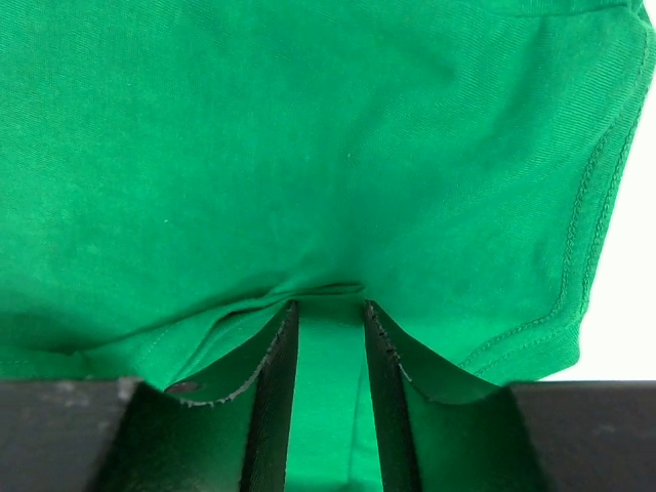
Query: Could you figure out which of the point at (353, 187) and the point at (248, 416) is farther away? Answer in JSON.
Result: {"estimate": "point at (353, 187)"}
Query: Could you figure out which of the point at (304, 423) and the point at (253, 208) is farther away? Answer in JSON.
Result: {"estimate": "point at (304, 423)"}
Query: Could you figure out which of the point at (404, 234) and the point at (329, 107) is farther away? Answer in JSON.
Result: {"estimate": "point at (404, 234)"}
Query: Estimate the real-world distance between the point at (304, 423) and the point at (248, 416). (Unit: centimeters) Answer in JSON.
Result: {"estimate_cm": 13.8}
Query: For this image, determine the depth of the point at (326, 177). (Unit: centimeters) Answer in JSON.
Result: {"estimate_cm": 13.2}
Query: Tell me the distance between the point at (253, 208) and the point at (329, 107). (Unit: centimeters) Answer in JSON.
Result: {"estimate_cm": 4.3}
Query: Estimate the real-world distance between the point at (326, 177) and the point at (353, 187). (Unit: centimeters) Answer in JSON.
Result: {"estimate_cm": 0.9}
